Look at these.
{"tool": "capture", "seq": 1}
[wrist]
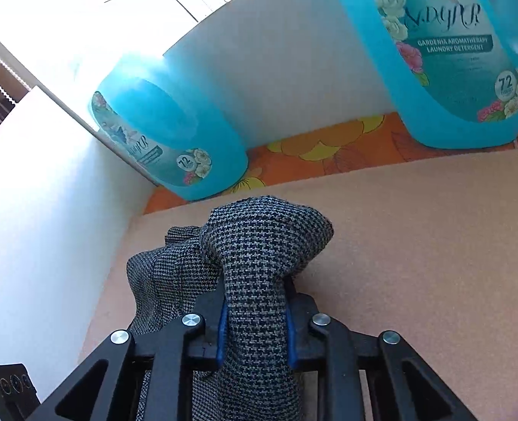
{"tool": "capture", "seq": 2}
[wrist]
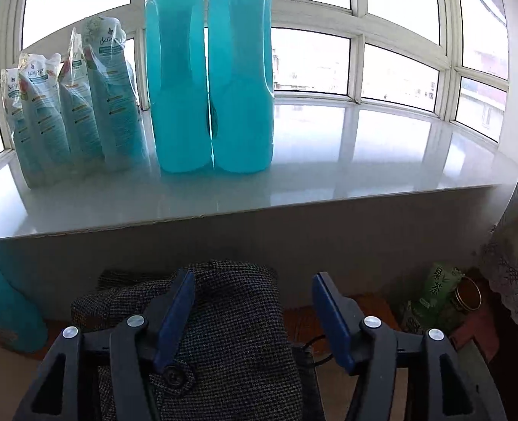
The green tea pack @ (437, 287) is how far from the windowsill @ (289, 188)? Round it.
31 centimeters
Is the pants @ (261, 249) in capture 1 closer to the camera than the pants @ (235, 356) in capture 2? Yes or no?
Yes
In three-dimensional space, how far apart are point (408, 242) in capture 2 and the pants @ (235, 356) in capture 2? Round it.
29 centimeters
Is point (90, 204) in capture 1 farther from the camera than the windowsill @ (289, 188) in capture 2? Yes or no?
Yes
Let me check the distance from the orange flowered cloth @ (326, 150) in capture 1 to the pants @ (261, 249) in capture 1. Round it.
17 centimeters
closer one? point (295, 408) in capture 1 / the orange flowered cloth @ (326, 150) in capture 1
Point (295, 408) in capture 1
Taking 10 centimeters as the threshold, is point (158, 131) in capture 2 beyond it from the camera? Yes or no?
Yes
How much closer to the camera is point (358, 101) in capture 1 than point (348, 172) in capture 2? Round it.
11 centimeters
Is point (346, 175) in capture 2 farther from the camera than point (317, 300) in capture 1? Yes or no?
Yes
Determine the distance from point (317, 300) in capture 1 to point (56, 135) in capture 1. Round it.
53 centimeters
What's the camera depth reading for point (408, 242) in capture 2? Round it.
30 centimeters
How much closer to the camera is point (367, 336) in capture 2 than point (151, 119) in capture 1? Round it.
15 centimeters
